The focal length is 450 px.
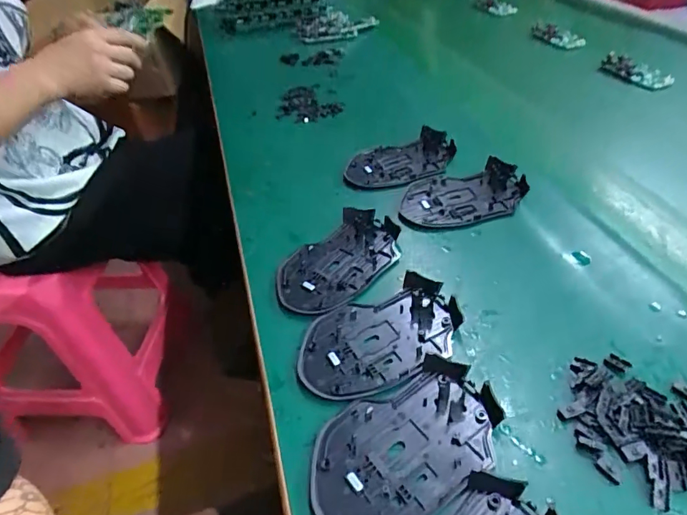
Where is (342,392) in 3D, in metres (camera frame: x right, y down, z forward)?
(0.000, 0.087, 0.290)

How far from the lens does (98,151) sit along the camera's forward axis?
0.826m

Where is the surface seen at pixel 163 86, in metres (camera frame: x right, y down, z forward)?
(-0.468, -0.445, 1.175)

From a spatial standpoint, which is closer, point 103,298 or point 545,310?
point 545,310

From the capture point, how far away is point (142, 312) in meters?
1.210

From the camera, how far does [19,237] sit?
2.265 feet

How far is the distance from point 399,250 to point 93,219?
1.093m

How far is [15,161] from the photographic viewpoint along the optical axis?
2.135ft

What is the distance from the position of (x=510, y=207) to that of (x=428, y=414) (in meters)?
0.214

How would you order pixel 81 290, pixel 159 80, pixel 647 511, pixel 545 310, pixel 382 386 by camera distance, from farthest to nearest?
pixel 159 80
pixel 81 290
pixel 545 310
pixel 382 386
pixel 647 511

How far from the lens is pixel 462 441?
0.259 meters

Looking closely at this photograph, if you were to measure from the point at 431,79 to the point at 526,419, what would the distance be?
89.4cm

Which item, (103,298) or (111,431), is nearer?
(111,431)

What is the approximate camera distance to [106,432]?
105.0 cm

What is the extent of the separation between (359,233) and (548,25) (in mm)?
570

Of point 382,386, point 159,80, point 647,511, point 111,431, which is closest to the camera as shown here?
point 647,511

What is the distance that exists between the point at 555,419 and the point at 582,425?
14mm

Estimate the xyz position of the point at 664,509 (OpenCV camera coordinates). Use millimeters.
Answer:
(161, 126, 226)

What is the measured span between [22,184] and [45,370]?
98.2 centimetres

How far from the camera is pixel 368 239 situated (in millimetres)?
391

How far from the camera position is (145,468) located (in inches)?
40.51

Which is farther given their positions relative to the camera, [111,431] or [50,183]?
[111,431]

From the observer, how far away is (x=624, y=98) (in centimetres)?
58.1
